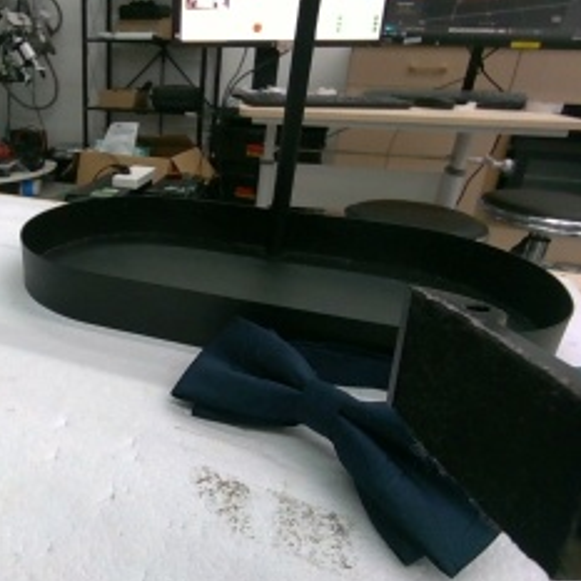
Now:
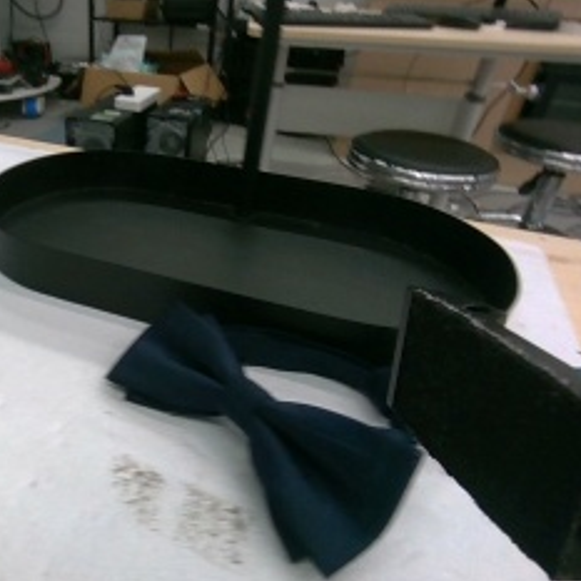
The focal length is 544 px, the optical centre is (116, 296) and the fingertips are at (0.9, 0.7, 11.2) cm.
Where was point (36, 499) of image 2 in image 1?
[119, 511]
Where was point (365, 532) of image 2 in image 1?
[481, 527]
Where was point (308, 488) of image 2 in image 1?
[411, 485]
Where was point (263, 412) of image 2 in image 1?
[347, 412]
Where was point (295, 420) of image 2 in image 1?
[384, 417]
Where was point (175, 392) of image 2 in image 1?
[248, 402]
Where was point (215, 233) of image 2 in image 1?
[251, 268]
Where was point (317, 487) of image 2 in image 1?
[421, 483]
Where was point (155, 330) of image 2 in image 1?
[216, 346]
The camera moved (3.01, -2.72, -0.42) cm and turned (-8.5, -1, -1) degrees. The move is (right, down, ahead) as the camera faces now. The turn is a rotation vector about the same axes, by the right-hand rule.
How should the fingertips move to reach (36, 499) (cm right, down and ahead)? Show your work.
Same point in image 1: (119, 511)
Lens distortion: small
Without the rotation = (119, 511) rotated by (8.5, 1, 1) degrees = (125, 422)
Shift in x = 125 - 36 = 89 px
Pixels from centre = 125 - 116 = 9 px
Depth = (focal length * move right - pixels from centre * move ahead) / shift = (544 * 3.01 - 9 * (-0.42)) / 89 = (1637.44 - (-3.78)) / 89 = 1641.22 / 89 = 18.4 cm
Right of the camera = (x - centre x) * depth / focal length = (36 - 116) * 18.4 / 544 = -2.7 cm
Down from the camera = (y - centre y) * depth / focal length = (499 - 296) * 18.4 / 544 = 6.9 cm
Offset = (right, down, depth) - fingertips = (-2.7, 6.9, 18.4) - (0.9, 0.7, 11.2) = (-3.6, 6.2, 7.2) cm
Would closing now pinch that exact spot? no
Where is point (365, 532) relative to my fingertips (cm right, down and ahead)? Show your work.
Same point in image 1: (481, 527)
Lens distortion: small
Without the rotation = (481, 527) rotated by (8.5, 1, 1) degrees = (473, 445)
Shift in x = 473 - 365 = 108 px
Pixels from centre = 473 - 116 = 357 px
Depth = (focal length * move right - pixels from centre * move ahead) / shift = (544 * 3.01 - 357 * (-0.42)) / 108 = (1637.44 - (-149.94)) / 108 = 1787.38 / 108 = 16.5 cm
Right of the camera = (x - centre x) * depth / focal length = (365 - 116) * 16.5 / 544 = 7.6 cm
Down from the camera = (y - centre y) * depth / focal length = (532 - 296) * 16.5 / 544 = 7.2 cm
Offset = (right, down, depth) - fingertips = (7.6, 7.2, 16.5) - (0.9, 0.7, 11.2) = (6.7, 6.5, 5.3) cm
Would closing now pinch that exact spot? no
